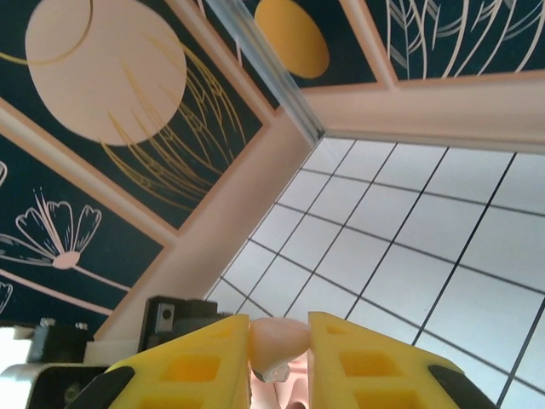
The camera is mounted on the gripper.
What's the range from the camera to the spot at pixel (118, 102)?
~59.1 cm
camera to the spot at pixel (242, 212) distance pls
~79.4 cm
How far does the camera sit from the spot at pixel (205, 141)?
~70.5 cm
What's the distance to the spot at pixel (468, 93) from the camera position?
~50.7 cm
